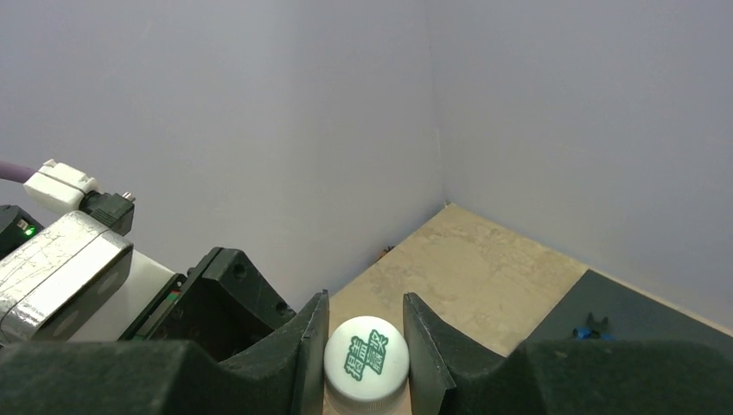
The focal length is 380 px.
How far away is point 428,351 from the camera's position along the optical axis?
0.273 feet

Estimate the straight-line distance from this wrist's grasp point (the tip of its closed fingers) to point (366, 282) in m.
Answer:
0.689

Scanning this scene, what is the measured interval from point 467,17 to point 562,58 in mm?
188

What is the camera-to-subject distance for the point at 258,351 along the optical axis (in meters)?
0.080

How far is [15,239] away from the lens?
0.597 feet

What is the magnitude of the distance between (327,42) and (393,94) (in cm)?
18.0

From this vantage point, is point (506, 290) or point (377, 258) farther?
point (377, 258)

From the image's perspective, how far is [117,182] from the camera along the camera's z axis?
511mm

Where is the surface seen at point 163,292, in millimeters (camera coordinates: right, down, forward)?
(-100, 39, 178)

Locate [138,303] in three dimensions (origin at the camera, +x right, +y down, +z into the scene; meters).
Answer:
(-0.107, 0.042, 0.170)

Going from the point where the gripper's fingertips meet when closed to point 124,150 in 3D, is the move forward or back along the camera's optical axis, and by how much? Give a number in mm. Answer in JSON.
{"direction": "forward", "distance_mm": 356}

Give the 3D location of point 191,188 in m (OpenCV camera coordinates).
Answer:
(-0.279, -0.036, 0.575)

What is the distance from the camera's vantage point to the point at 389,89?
2.433 feet

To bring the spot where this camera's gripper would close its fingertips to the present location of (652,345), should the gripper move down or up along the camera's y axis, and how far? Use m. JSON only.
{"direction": "up", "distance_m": 0.024}

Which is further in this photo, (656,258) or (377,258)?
(377,258)

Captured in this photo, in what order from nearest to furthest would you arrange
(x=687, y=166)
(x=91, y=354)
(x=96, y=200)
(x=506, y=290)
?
(x=91, y=354) < (x=96, y=200) < (x=687, y=166) < (x=506, y=290)

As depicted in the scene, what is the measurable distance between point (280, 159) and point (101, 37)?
0.950ft

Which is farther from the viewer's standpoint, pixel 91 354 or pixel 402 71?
pixel 402 71

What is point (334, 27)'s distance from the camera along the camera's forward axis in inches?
24.52

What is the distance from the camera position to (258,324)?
7.66 inches

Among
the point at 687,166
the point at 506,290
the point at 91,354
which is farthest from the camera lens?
the point at 506,290

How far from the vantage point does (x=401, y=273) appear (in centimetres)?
82.3

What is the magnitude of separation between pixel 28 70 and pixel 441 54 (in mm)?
642

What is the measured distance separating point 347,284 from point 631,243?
565 millimetres

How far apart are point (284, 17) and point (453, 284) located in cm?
57.3

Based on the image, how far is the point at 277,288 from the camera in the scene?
2.434 feet

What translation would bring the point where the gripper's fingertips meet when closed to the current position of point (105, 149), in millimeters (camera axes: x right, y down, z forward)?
(-350, -118, 342)
